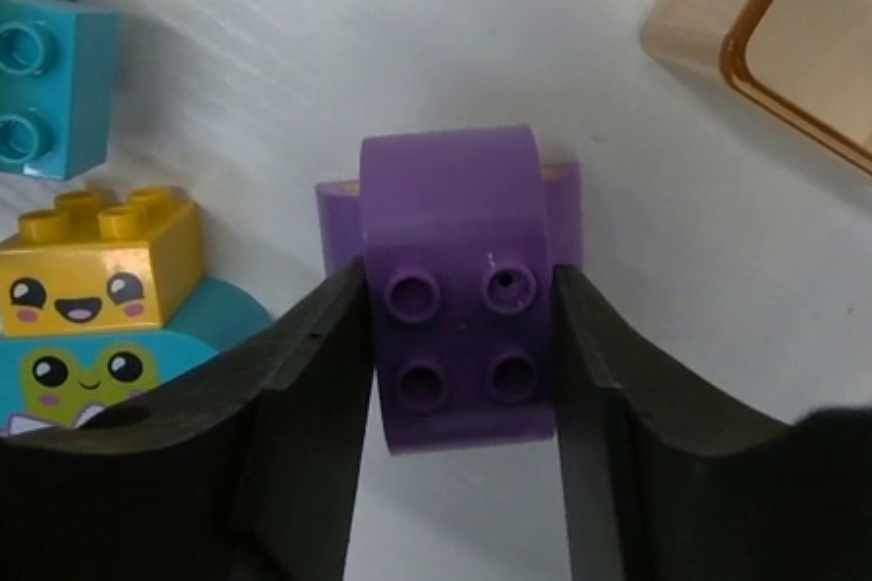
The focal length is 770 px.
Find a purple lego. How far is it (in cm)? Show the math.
Pixel: (462, 223)
Opposite edges: (443, 134), (469, 444)
Size in pixels = √((469 - 443)² + (444 - 134)²) = 311 px
Real size ≈ 5.5 cm
Depth = focal length × real size / size in pixels = 770 × 5.5 / 311 = 13.6 cm
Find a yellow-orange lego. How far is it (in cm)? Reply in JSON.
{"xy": [88, 265], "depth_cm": 15.1}
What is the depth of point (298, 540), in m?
0.087
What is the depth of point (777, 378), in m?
0.205
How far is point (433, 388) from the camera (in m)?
0.133
